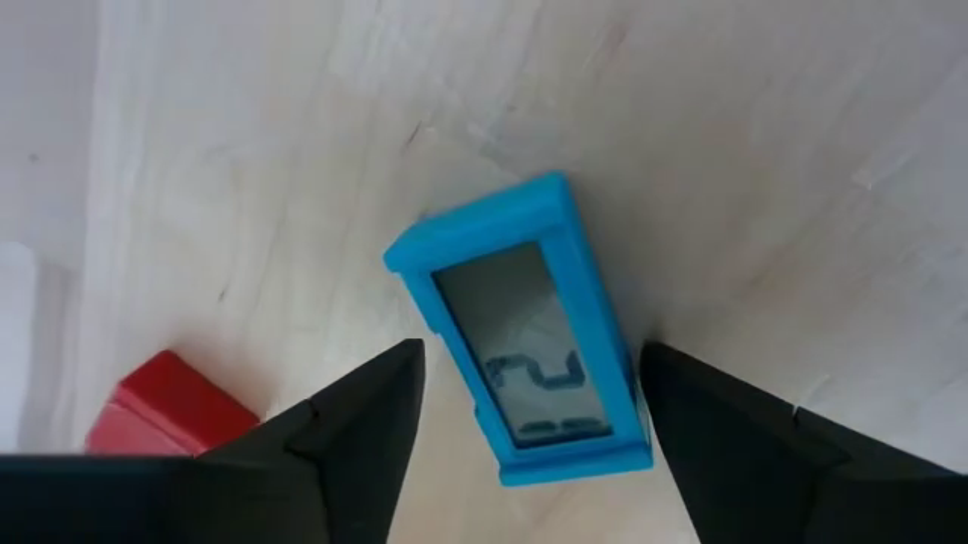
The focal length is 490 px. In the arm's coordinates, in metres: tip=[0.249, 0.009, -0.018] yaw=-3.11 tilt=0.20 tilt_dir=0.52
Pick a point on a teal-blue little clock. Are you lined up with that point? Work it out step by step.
Teal-blue little clock: at (521, 355)
Spot straight below the gripper: (533, 362)
Error right in the image ≈ -0.002 m
Error up in the image ≈ 0.010 m
Image right, in the arm's axes = (cos(yaw), sin(yaw)) = (cos(-3.11), sin(-3.11)) = (-1.000, -0.032)
Image up, in the arm's axes = (-sin(yaw), cos(yaw)) = (0.032, -1.000)
Move = error right * image right + error up * image up = -0.002 * (-1.000, -0.032) + 0.010 * (0.032, -1.000) = (0.002, -0.010) m
Target = tip + move = (0.249, 0.009) + (0.002, -0.010) = (0.251, -0.001) m
Distance to move = sqrt(0.002^2 + (-0.010)^2) = 0.010 m
Lined up (within 0.02 m)? 0.010 < 0.02, so yes
